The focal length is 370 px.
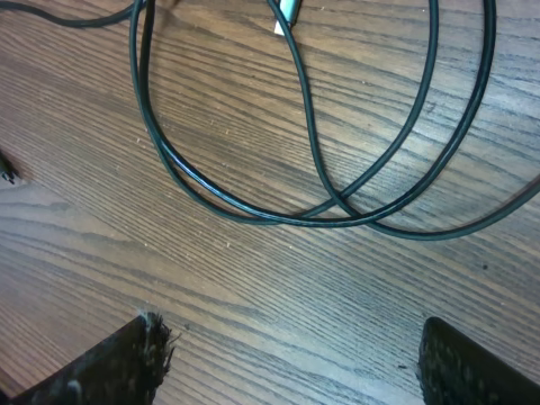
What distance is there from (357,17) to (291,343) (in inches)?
7.33

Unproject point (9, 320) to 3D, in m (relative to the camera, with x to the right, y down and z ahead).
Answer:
(-0.235, 0.106, 0.347)

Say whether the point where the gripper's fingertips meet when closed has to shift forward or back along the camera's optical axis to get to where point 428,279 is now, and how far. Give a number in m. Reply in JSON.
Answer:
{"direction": "forward", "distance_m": 0.085}

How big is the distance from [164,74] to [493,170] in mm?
204

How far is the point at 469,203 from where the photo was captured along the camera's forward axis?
168mm

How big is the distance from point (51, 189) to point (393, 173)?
26.8 cm

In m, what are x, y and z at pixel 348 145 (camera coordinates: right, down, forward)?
(0.042, -0.030, 0.193)

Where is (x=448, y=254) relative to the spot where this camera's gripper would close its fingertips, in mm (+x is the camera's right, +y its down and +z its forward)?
(81, -8, 79)

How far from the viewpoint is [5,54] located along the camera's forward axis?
1.047 feet

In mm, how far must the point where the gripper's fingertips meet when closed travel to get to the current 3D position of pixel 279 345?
138

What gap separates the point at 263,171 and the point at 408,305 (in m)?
0.109

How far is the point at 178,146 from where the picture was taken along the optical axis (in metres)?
0.244

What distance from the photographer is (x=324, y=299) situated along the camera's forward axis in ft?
0.676

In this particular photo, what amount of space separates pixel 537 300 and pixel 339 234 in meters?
0.098

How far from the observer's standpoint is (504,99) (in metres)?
0.158

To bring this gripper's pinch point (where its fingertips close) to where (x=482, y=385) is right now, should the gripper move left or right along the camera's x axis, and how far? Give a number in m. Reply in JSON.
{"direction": "right", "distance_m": 0.031}

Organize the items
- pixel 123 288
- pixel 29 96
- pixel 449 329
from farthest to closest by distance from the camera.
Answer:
pixel 29 96 > pixel 123 288 > pixel 449 329

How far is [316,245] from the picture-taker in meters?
0.206

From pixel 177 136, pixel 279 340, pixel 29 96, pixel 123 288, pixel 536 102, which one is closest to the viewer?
pixel 536 102

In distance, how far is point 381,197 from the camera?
0.613 ft

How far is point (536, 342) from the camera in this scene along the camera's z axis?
15.9 centimetres

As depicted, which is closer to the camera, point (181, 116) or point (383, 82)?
point (383, 82)

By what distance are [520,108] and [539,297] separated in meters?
0.087

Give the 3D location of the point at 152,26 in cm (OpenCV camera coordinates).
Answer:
(-7.7, -11.6, 24.4)

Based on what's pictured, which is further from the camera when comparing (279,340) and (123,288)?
(123,288)

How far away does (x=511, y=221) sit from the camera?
0.160 m

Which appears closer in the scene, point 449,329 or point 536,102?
point 449,329
